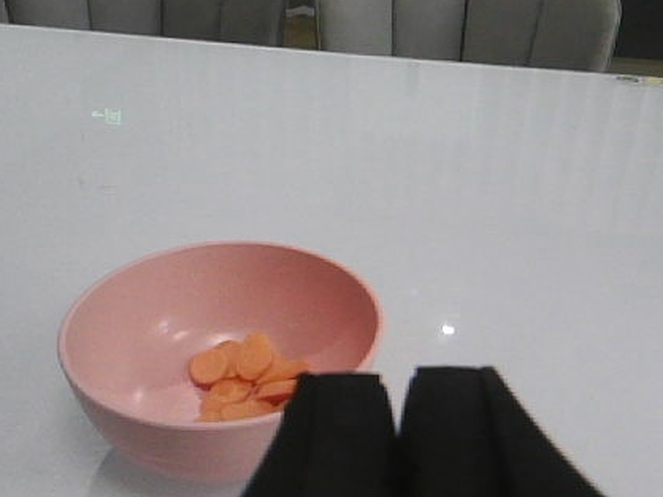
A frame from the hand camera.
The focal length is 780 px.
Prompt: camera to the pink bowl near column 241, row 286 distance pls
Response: approximately 0.400 m

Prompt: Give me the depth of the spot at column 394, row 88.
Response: approximately 0.794 m

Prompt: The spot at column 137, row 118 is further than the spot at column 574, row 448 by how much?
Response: approximately 0.342 m

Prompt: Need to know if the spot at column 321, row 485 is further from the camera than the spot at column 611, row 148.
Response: no

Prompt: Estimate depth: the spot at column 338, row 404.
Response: approximately 0.102 m

